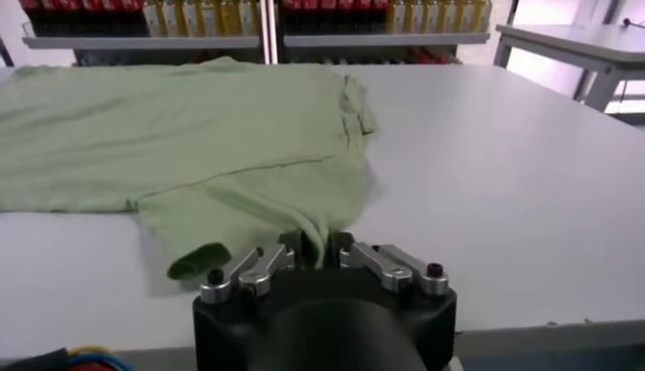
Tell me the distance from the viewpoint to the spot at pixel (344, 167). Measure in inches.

12.1 inches

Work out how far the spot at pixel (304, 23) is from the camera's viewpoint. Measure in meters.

1.370 meters

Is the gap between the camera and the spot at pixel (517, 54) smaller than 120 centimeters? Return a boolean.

false

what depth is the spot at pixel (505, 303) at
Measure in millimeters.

204 millimeters

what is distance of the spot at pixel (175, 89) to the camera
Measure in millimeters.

511 millimeters

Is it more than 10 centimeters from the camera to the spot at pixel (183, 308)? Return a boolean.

true

